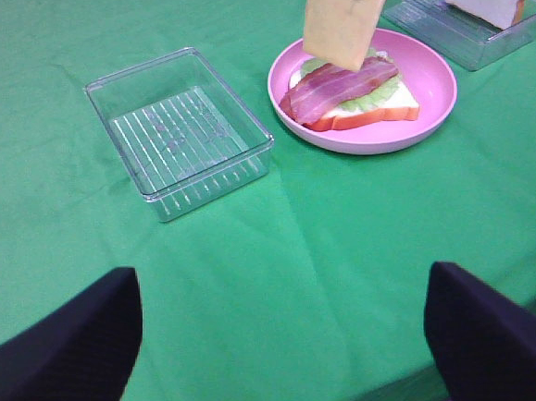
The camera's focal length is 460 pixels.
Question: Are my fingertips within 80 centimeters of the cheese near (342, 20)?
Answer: Yep

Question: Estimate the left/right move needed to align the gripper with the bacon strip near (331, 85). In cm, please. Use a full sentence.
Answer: The lateral offset of the bacon strip near (331, 85) from the gripper fingertips is 6.2 centimeters right.

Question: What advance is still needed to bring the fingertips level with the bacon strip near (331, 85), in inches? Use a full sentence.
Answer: Along the tool axis, the bacon strip near (331, 85) sits beyond the tool tip by 16.2 inches.

